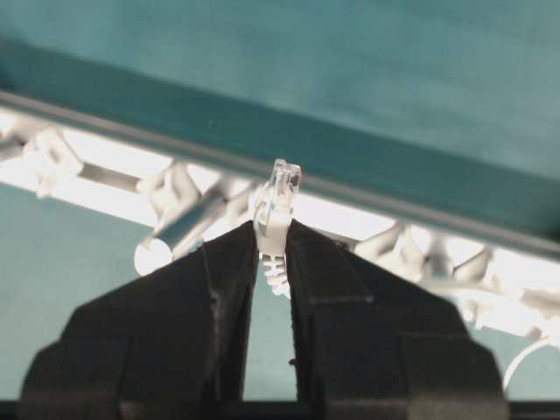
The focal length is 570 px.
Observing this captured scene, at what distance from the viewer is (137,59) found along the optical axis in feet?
0.764

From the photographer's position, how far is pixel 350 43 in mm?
211

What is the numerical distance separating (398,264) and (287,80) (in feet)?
0.274

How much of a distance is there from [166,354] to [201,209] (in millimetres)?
121

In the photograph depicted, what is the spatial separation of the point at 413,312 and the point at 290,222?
68 mm

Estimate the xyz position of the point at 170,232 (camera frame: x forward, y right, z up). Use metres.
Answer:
(0.171, -0.032, -0.004)

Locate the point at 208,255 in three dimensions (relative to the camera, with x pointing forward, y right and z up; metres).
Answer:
(0.111, -0.013, -0.007)

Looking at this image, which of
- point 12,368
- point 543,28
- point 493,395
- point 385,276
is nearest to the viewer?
point 493,395

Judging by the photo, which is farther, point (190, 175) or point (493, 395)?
point (190, 175)

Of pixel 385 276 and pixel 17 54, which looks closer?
pixel 385 276

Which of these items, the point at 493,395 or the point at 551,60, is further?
the point at 551,60

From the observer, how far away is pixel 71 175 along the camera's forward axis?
0.711 feet

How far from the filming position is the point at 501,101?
0.670 ft

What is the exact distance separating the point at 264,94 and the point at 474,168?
3.36 inches

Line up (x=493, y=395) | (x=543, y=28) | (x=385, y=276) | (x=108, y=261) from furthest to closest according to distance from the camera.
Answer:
1. (x=108, y=261)
2. (x=543, y=28)
3. (x=385, y=276)
4. (x=493, y=395)

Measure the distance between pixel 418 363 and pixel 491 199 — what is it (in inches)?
6.17

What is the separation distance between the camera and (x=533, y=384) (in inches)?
9.05

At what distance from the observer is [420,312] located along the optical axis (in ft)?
0.283

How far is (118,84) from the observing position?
23.8 centimetres

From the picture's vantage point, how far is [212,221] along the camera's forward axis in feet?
0.641

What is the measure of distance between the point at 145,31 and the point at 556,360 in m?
0.210

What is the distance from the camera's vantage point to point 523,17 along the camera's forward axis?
196 mm

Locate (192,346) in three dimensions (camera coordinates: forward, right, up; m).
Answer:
(0.075, -0.011, -0.017)
